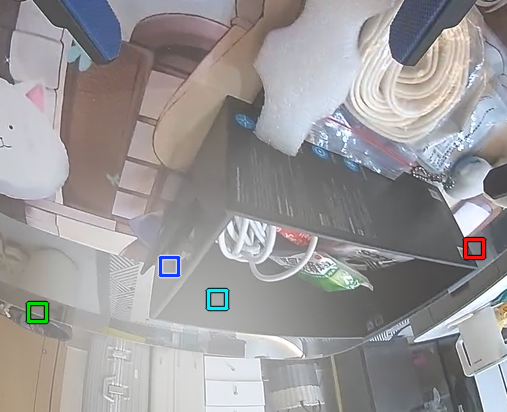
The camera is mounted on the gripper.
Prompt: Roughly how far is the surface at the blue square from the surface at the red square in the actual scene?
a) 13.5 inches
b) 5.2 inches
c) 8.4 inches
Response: a) 13.5 inches

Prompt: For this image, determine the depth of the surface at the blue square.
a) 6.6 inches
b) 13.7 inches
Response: a) 6.6 inches

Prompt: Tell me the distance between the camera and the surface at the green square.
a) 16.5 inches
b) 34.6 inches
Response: a) 16.5 inches

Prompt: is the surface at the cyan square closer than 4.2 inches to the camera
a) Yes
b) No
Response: b) No

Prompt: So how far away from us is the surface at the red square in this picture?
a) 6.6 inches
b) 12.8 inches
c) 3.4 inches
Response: b) 12.8 inches

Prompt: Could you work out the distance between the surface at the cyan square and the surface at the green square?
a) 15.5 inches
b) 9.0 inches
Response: a) 15.5 inches

